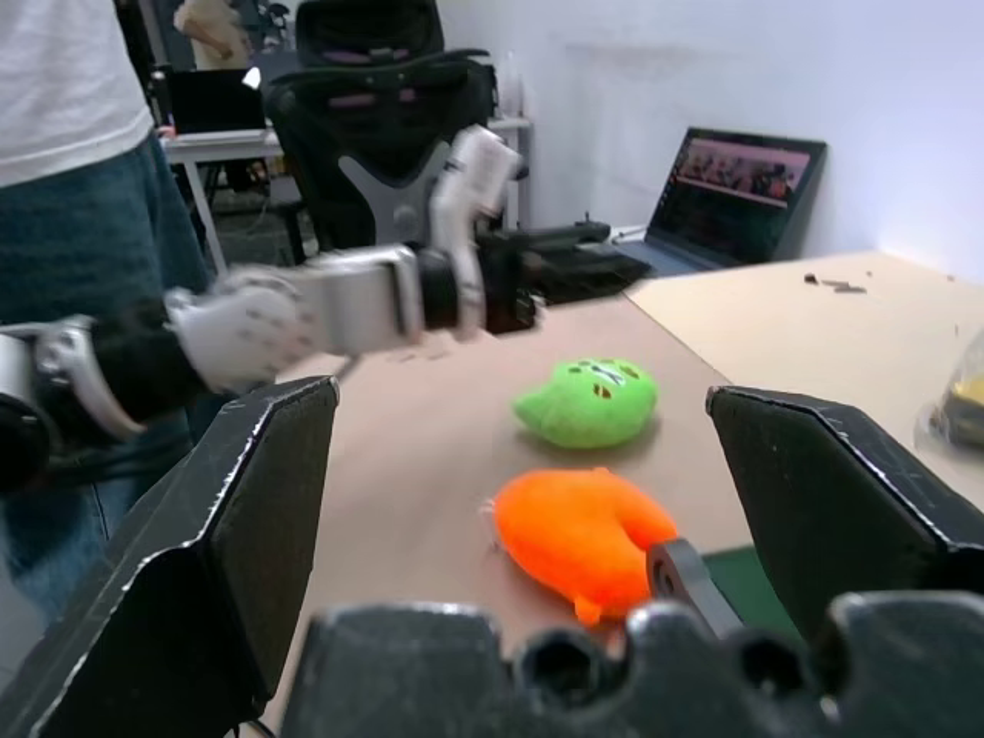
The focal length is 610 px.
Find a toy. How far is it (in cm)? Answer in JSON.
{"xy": [592, 405], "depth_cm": 41.3}
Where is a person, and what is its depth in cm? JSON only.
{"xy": [77, 154], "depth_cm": 57.6}
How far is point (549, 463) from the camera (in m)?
0.424
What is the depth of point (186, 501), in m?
0.061
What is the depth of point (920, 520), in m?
0.060
